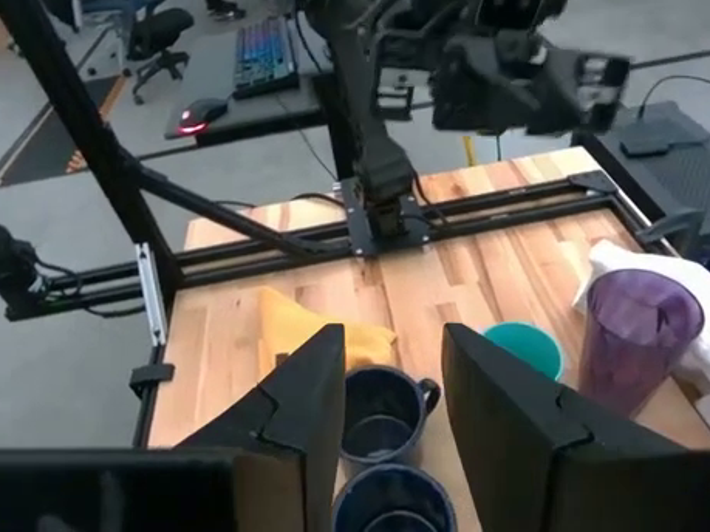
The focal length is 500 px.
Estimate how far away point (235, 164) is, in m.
2.741
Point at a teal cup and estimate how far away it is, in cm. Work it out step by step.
Position in the image: (523, 339)
Edge pixels: (498, 324), (564, 365)
Apparent span = sqrt((564 - 498)^2 + (365 - 324)^2) = 78 px
Physical span: about 6.7 cm
Distance = focal length * physical span / apparent span = 500 * 6.7 / 78 = 42.9 cm
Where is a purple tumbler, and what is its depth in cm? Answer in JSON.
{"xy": [644, 310], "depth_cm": 47.6}
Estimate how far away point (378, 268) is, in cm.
79.5
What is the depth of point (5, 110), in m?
3.754
